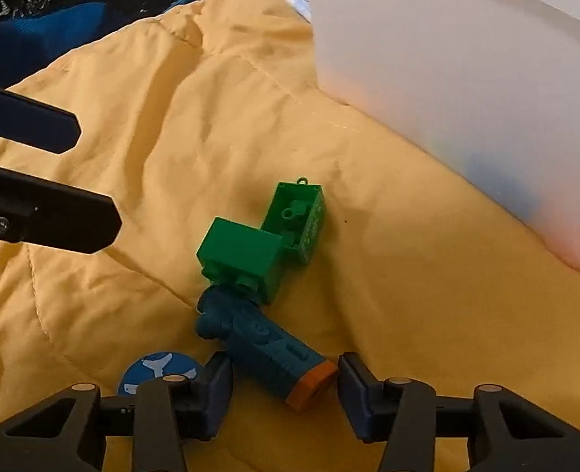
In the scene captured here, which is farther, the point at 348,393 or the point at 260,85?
the point at 260,85

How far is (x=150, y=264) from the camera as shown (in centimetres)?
19.6

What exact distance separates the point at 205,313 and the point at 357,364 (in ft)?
0.242

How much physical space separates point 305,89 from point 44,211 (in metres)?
0.234

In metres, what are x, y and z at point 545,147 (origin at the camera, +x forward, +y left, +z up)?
(0.174, -0.126, 0.046)

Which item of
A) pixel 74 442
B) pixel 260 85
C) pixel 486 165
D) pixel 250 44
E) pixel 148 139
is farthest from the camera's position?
pixel 250 44

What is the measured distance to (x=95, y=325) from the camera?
0.174m

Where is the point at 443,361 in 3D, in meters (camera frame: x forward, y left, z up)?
(0.162, -0.066, -0.053)

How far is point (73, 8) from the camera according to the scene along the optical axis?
526 mm

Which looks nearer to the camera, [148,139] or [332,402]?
[332,402]

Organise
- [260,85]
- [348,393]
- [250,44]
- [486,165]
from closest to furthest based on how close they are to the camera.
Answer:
1. [348,393]
2. [486,165]
3. [260,85]
4. [250,44]

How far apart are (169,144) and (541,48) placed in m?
0.216

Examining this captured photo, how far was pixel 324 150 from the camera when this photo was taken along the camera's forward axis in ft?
0.810

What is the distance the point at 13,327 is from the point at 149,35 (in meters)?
0.278

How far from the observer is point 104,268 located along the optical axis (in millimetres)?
193

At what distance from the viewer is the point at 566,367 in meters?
0.155

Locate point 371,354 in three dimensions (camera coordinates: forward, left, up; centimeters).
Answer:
(16.4, -3.4, -4.9)

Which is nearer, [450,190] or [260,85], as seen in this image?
[450,190]

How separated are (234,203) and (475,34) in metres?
0.152

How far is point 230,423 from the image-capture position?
0.482ft

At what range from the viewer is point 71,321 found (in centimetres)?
17.5

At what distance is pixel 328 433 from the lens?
0.468 feet

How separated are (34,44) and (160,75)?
38.9 cm
